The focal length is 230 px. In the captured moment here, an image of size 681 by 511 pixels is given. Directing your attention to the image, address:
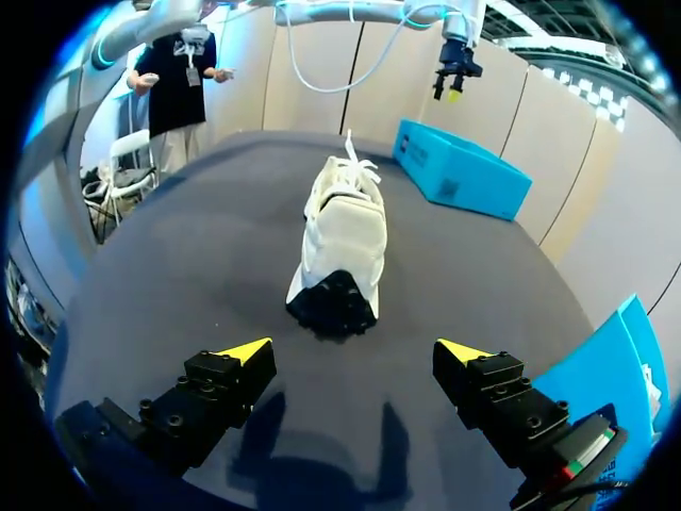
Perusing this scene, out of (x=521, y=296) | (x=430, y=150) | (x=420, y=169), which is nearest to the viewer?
(x=521, y=296)

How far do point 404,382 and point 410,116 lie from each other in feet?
6.33

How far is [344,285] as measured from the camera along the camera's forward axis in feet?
0.53

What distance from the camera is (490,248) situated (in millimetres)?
380

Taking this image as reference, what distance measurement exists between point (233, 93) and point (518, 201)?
2159 millimetres

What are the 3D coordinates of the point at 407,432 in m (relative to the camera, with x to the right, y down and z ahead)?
(0.042, 0.141, 0.142)

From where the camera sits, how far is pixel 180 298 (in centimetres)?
18.7

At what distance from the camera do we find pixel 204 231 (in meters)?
0.27

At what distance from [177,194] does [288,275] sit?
33.6 centimetres

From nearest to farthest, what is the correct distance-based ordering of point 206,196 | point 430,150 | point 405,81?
1. point 206,196
2. point 430,150
3. point 405,81

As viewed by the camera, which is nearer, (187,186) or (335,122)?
(187,186)

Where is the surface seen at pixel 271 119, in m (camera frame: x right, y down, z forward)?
(-0.721, -1.225, 1.552)

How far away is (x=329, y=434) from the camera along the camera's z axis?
13.3 centimetres

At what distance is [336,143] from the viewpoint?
0.73m

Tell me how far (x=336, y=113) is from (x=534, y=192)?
189.2 centimetres

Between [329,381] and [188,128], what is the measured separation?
4.759ft

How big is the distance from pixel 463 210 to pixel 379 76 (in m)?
1.45

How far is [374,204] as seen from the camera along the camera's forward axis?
15.0 cm

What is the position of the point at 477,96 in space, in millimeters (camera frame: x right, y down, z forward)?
(1018, -1385, 1282)

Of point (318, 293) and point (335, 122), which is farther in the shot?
point (335, 122)

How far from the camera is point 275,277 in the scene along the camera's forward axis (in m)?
0.24

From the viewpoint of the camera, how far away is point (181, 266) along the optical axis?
21.7cm

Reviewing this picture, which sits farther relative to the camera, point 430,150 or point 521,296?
point 430,150
